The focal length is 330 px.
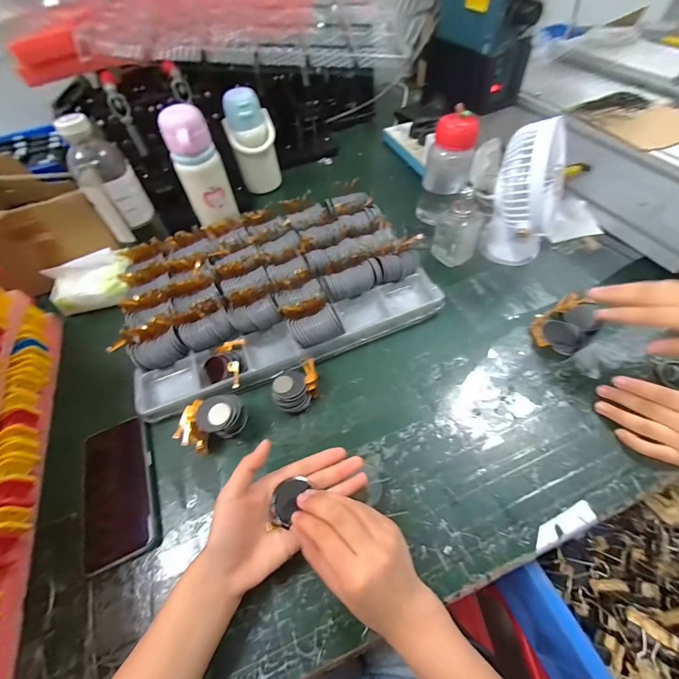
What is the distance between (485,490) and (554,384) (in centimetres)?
17.1

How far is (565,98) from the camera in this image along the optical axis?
564 mm

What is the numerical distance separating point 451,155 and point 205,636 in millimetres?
686

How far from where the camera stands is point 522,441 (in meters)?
0.384

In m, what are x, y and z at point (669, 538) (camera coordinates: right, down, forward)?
(0.440, 0.266, 0.435)

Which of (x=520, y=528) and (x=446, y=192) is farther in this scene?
(x=446, y=192)

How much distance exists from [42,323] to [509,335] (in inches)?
28.81

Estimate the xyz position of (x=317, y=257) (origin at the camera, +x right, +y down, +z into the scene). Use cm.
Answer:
(-3.4, -12.9, 51.2)

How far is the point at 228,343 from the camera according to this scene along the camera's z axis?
1.498 ft

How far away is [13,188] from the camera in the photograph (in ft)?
2.045

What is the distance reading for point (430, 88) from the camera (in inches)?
33.63

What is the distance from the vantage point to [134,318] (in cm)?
47.2

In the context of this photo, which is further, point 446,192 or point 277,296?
point 446,192

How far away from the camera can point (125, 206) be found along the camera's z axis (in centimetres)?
52.3

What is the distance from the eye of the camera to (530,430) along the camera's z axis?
1.271ft

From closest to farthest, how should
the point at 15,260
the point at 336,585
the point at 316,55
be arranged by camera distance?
1. the point at 336,585
2. the point at 316,55
3. the point at 15,260

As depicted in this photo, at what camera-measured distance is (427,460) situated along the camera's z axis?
1.237ft

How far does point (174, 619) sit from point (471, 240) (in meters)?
0.595

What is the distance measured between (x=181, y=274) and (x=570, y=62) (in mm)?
827

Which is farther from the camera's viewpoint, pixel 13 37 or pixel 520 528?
pixel 13 37

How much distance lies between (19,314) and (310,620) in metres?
0.566

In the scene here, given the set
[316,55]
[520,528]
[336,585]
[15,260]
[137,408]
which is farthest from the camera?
[15,260]

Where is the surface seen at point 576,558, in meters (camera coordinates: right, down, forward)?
(0.316, 0.292, 0.434)
